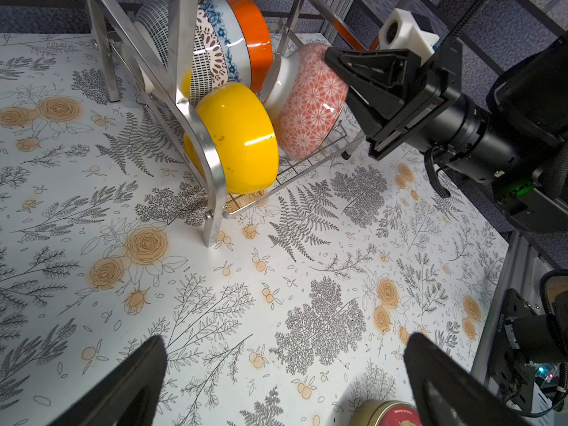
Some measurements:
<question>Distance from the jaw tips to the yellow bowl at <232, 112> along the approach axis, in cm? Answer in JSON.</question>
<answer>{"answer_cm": 17.0}</answer>
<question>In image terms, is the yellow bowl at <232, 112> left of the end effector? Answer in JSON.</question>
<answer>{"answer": true}</answer>
